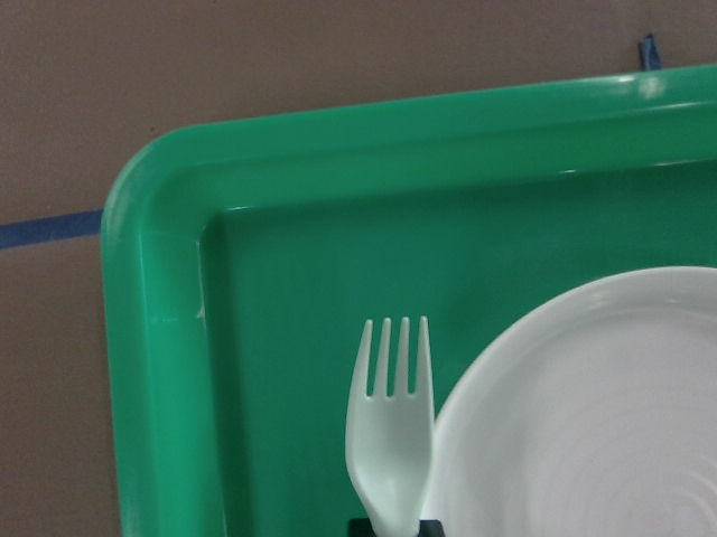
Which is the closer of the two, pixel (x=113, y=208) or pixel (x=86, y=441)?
Looks like pixel (x=113, y=208).
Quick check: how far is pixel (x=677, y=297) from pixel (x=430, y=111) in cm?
Straight line: 10.7 centimeters.
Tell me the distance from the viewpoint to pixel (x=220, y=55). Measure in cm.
About 21.1 centimeters from the camera.
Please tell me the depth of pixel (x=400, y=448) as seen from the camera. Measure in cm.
Roughly 15.0 centimeters.
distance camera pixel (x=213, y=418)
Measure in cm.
19.4 centimeters or so.
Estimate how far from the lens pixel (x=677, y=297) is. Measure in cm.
Roughly 17.9 centimeters from the viewpoint.
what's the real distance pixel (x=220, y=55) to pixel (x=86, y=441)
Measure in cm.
Around 16.3 centimeters, point to point.
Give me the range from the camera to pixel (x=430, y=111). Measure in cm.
I'd say 17.0 centimeters.
